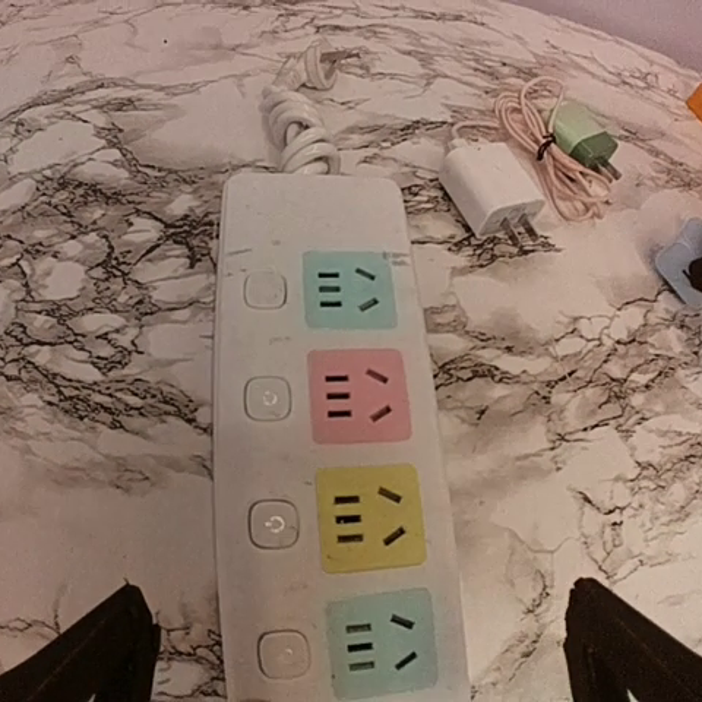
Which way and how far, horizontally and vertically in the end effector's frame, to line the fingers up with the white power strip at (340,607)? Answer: 0.5 cm left, then 4.0 cm down
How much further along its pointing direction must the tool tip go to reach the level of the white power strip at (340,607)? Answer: About 3.3 cm
